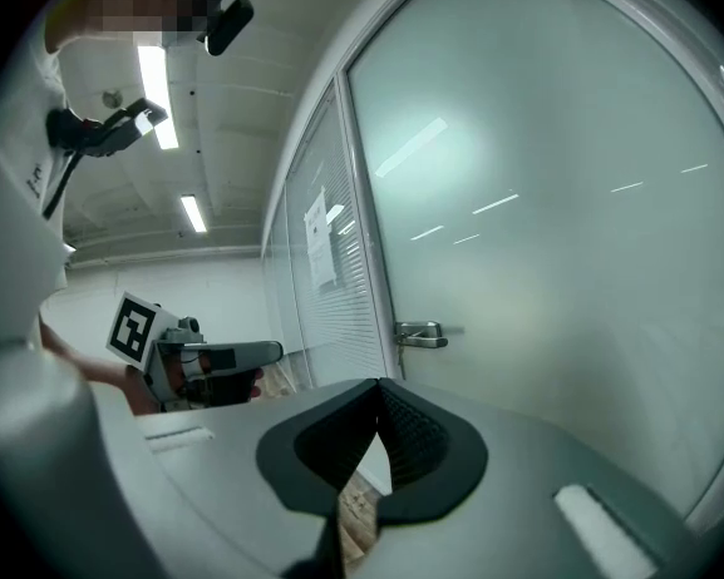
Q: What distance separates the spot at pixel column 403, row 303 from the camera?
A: 575 mm
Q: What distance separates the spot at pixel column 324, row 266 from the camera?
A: 931 mm
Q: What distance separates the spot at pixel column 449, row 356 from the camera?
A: 445 mm
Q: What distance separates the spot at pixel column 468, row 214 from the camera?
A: 362 mm
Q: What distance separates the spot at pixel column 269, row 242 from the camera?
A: 2694 mm
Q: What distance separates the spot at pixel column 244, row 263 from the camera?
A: 4007 mm
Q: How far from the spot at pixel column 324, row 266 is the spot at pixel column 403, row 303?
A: 503 mm
